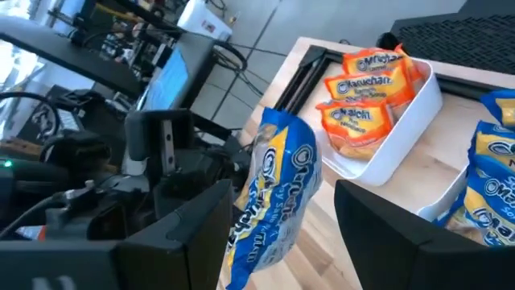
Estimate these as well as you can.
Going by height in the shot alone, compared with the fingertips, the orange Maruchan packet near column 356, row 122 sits higher.
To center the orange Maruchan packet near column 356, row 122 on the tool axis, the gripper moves 135 mm to the right and 50 mm down.
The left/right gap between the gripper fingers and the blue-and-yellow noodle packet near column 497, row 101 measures 231 mm to the right.
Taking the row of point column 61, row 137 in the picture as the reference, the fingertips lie below it.
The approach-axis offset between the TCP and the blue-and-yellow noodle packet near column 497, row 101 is 169 mm.
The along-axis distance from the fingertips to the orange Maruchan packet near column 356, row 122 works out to 294 mm.
